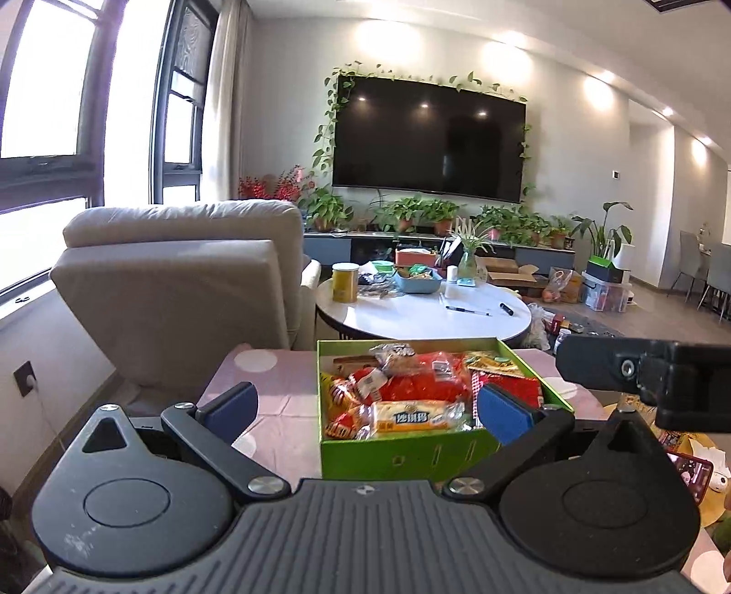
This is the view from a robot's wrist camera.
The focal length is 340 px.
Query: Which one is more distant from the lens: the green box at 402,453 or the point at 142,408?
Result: The point at 142,408.
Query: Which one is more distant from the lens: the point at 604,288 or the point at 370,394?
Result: The point at 604,288.
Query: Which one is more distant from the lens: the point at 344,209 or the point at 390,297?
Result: The point at 344,209.
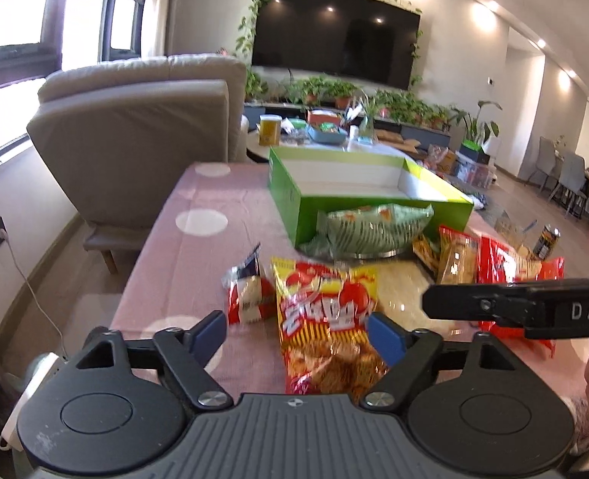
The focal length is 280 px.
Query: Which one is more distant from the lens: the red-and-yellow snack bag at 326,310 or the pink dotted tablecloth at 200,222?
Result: The pink dotted tablecloth.
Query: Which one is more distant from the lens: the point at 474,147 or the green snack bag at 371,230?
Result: The point at 474,147.
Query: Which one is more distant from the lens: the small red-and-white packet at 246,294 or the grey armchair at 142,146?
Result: The grey armchair.
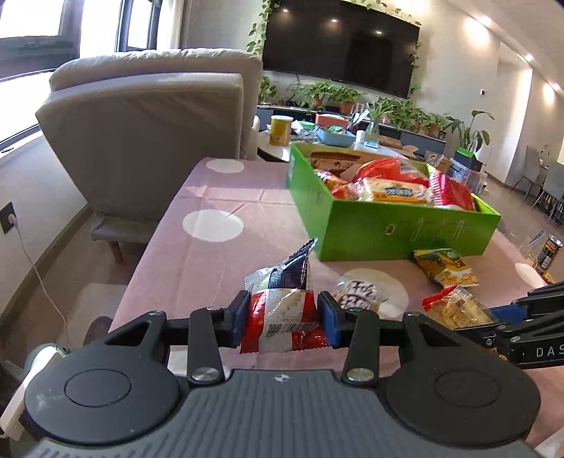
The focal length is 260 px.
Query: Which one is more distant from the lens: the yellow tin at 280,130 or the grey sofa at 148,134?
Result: The yellow tin.
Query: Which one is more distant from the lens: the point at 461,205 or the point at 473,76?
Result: The point at 473,76.
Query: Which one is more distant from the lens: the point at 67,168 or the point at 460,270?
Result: The point at 67,168.
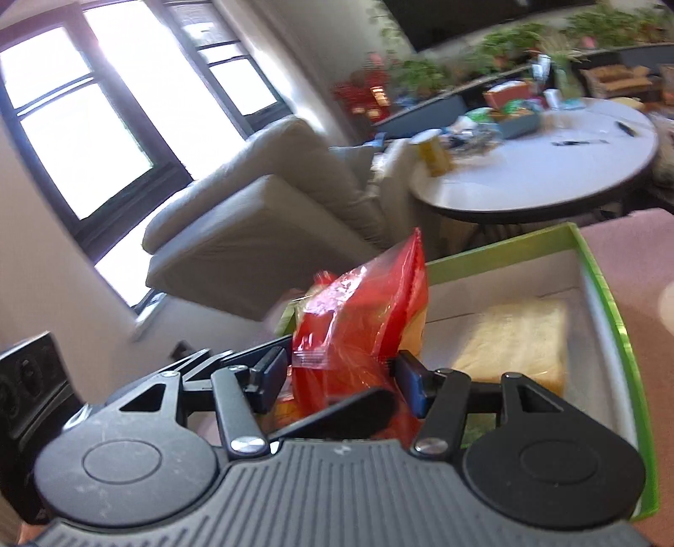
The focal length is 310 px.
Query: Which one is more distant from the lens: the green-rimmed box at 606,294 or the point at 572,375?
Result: The point at 572,375.
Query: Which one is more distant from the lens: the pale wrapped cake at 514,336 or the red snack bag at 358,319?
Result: The pale wrapped cake.
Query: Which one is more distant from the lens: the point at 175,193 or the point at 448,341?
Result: The point at 175,193.
